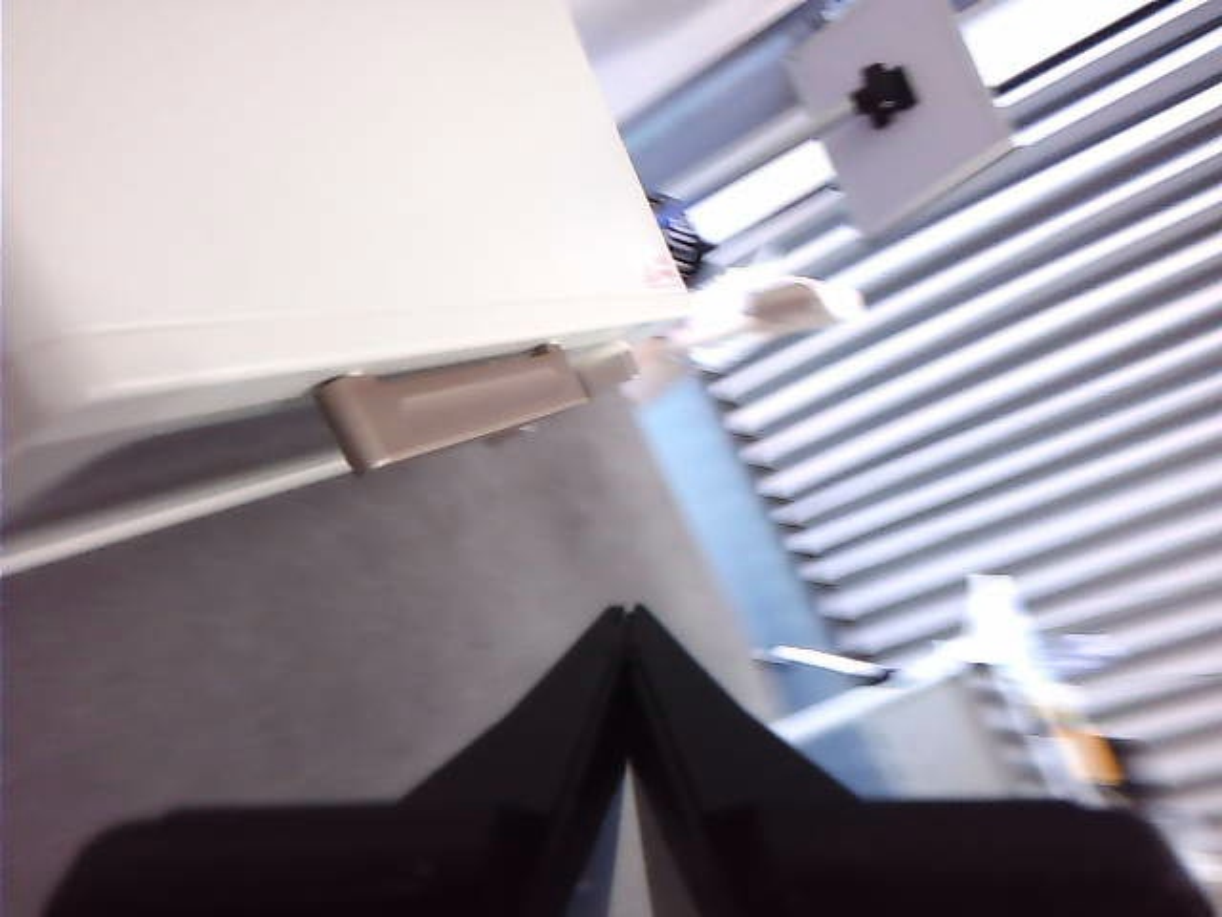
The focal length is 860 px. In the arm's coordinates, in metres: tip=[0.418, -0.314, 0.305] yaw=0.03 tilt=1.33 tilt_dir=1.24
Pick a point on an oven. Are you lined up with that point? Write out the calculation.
Oven: pixel (287, 174)
Where the gripper would land if lowered vertically: (234, 826)
Gap right in the image ~ -0.052 m (as if seen from straight overhead; perspective puts the point's pixel right of the landing spot)
Gap up in the image ~ 0.151 m
Image right, in the arm's axes = (cos(yaw), sin(yaw)) = (cos(0.03), sin(0.03)) = (1.000, 0.030)
Image up, in the arm's axes = (-sin(yaw), cos(yaw)) = (-0.030, 1.000)
Move = gap right * image right + gap up * image up = -0.052 * (1.000, 0.030) + 0.151 * (-0.030, 1.000) = (-0.057, 0.149) m
Goal = tip + move = (0.418, -0.314) + (-0.057, 0.149) = (0.361, -0.165) m
Length of the move = sqrt((-0.057)**2 + 0.149**2) = 0.160 m
Lined up (within 0.02 m)? 0.160 >= 0.02, so no
